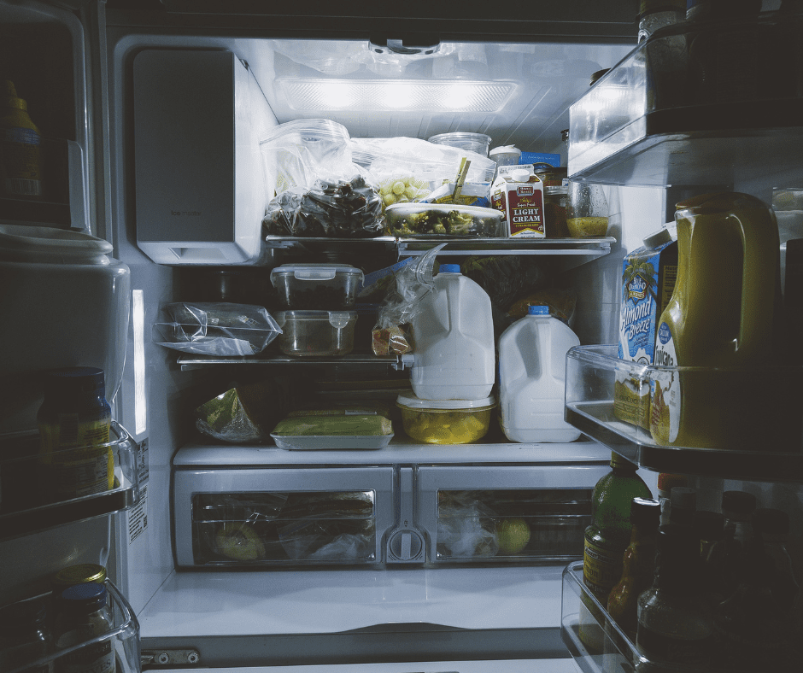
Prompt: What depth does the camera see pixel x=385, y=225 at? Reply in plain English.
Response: About 116.9 cm.

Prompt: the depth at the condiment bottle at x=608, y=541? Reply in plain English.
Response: Approximately 74.5 cm.

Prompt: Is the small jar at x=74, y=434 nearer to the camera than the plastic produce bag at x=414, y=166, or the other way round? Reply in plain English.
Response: Going with the small jar.

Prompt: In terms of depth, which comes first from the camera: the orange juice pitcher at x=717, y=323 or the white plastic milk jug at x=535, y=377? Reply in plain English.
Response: The orange juice pitcher.

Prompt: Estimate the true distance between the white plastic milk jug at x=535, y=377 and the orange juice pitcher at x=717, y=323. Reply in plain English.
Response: They're about 58.7 cm apart.

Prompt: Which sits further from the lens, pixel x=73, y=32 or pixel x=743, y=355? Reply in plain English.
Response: My answer is pixel x=73, y=32.

